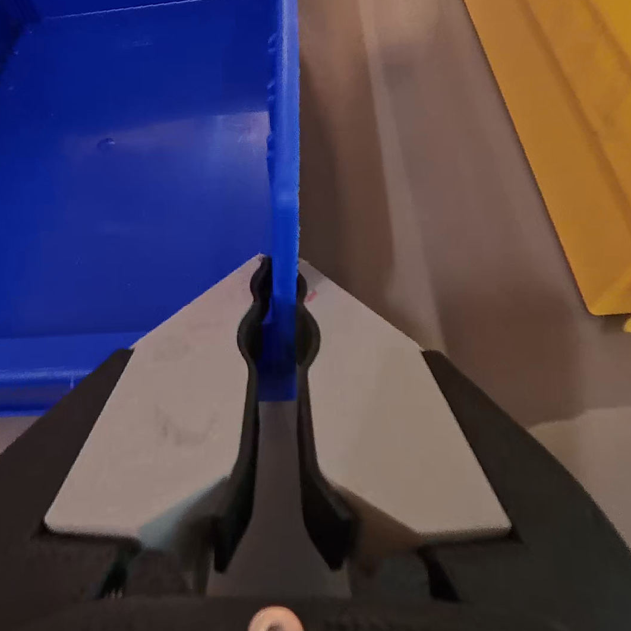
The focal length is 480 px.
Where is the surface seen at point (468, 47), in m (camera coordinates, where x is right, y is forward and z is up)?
(0.083, 0.267, 0.148)

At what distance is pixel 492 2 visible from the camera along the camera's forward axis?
23.8 centimetres

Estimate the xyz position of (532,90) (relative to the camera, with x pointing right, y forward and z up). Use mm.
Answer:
(91, 209, 96)

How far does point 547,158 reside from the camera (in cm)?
20.2

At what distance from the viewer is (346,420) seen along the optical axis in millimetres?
81

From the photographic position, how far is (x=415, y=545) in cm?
6.5

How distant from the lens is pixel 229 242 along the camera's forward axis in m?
0.21

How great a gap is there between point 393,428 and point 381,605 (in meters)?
0.03

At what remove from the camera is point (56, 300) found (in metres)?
0.20

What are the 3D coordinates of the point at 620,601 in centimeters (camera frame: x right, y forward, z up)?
(3.6, 6.0, -3.4)

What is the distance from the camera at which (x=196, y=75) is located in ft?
0.88

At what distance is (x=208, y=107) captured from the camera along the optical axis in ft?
0.84

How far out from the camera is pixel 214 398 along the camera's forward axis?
84 millimetres
